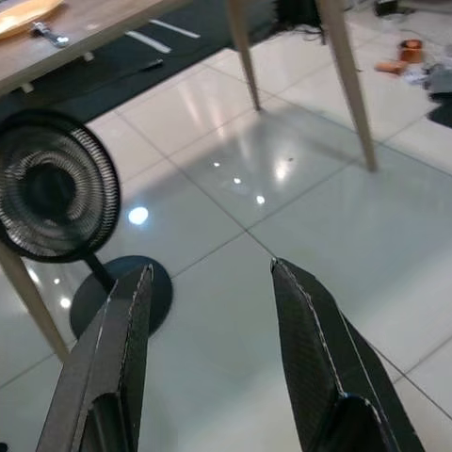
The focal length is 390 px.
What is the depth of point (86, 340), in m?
0.08
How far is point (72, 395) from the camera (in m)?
0.07
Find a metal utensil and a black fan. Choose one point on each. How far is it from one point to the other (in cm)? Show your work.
Metal utensil: pixel (51, 35), depth ≈ 64.9 cm
Black fan: pixel (46, 187), depth ≈ 79.0 cm
Gap across the image ≈ 25.0 cm
Depth gap = 79.0 - 64.9 = 14.1 cm
Distance = √(gap across the image² + depth gap²) = √(25.0² + 14.1²) = 28.7 cm
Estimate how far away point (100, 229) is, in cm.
83.7
